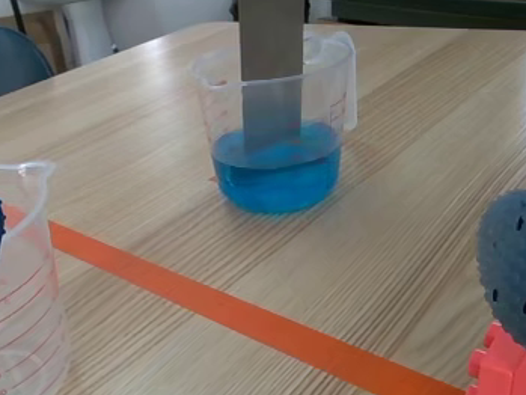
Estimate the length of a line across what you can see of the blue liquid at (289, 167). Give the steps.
True size ≈ 7.3 cm
Edge pixels: (218, 175), (339, 163)
Apparent size = sqrt((339 - 218)^2 + (175 - 163)^2) = 122 px
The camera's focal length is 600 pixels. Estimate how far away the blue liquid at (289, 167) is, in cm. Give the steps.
Depth = focal length * true size / apparent size = 600 * 7.3 / 122 = 35.9 cm
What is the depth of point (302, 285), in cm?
29.3
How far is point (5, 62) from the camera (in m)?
0.724
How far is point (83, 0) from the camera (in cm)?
244.5
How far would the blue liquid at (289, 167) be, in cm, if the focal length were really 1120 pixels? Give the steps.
Depth = focal length * true size / apparent size = 1120 * 7.3 / 122 = 67.0 cm
